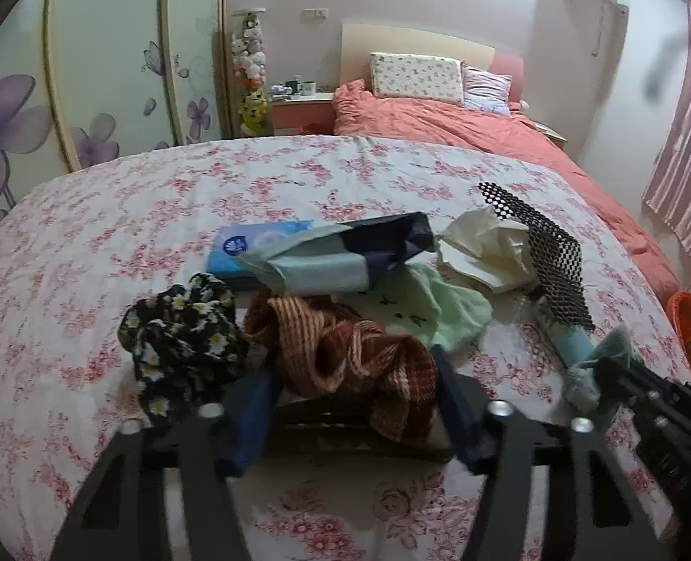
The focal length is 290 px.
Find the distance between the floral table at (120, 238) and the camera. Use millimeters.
about 228 millimeters

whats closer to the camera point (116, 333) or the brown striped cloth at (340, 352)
the brown striped cloth at (340, 352)

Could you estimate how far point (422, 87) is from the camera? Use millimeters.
about 1623 millimeters

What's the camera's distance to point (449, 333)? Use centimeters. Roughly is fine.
about 16 centimeters

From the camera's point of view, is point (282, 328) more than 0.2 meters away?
no

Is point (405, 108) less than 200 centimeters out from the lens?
yes

